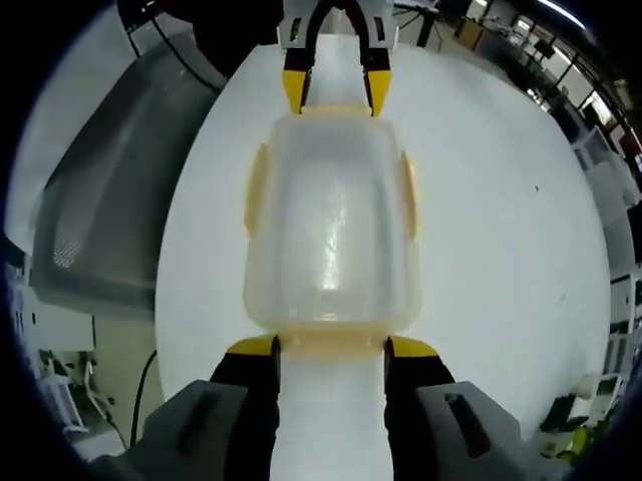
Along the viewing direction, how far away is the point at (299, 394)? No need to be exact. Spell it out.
sixteen centimetres
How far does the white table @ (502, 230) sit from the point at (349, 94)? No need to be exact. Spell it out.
twenty-nine centimetres
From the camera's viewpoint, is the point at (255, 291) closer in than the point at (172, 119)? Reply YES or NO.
YES
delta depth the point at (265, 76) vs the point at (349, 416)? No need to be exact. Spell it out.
thirteen centimetres
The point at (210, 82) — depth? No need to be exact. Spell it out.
twenty-six centimetres
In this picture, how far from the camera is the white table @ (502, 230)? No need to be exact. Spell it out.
twenty-one centimetres
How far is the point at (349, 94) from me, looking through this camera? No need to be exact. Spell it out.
twenty-seven centimetres
